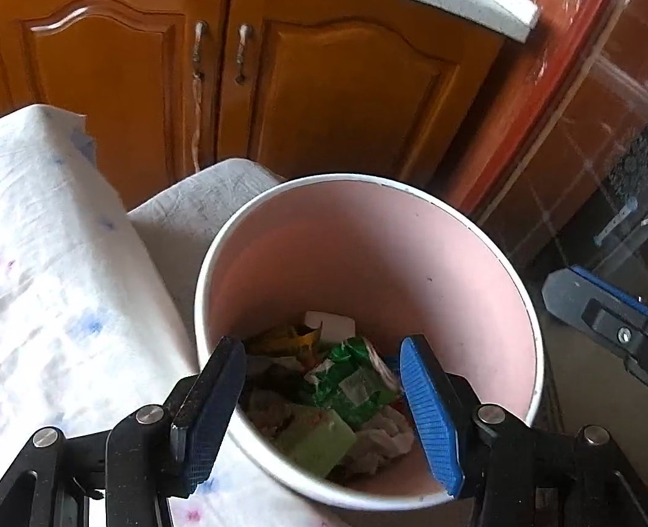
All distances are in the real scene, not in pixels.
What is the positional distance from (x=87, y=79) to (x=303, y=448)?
26.20 inches

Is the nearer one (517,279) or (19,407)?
(19,407)

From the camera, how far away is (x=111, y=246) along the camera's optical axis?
0.653ft

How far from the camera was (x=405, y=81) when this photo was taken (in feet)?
1.890

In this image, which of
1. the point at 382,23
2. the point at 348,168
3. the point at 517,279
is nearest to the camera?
the point at 517,279

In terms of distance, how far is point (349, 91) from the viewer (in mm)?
594

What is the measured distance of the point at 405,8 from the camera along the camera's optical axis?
18.30 inches

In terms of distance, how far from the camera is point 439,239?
0.266m

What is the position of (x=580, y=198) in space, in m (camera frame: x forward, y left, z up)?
(0.440, -0.365, 0.088)

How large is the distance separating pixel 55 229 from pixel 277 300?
0.173 m

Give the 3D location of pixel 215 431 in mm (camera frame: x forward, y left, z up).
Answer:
(86, 27, -43)

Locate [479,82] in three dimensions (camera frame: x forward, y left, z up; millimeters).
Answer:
(570, -277, 316)

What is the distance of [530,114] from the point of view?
0.516 m

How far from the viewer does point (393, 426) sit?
29.4 cm

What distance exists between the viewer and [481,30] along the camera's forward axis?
0.485 meters

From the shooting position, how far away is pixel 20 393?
0.134 meters

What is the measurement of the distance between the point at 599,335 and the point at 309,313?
25.9cm

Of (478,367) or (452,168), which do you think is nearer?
(478,367)

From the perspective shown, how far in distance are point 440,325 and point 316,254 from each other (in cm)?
11.8

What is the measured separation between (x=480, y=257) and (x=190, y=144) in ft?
1.940

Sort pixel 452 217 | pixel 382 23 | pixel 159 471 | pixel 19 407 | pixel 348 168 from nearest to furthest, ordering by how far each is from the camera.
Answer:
pixel 159 471
pixel 19 407
pixel 452 217
pixel 382 23
pixel 348 168

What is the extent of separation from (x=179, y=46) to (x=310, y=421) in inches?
22.14

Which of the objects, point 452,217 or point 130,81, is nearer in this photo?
point 452,217
